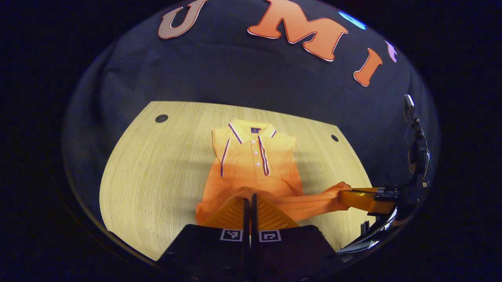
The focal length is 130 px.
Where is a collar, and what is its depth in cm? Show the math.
Position in the image: (241, 126)
Endpoints: (232, 130), (274, 135)
Size in the image = sqrt((274 - 232)^2 + (135 - 130)^2) = 42 px
Actual size: about 16.1 cm
Depth = focal length * actual size / size in the image = 130 * 16.1 / 42 = 49.8 cm
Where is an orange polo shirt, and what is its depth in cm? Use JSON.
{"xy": [253, 165], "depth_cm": 36.7}
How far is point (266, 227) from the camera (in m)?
0.076
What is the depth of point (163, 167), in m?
0.287
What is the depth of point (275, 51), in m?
0.334
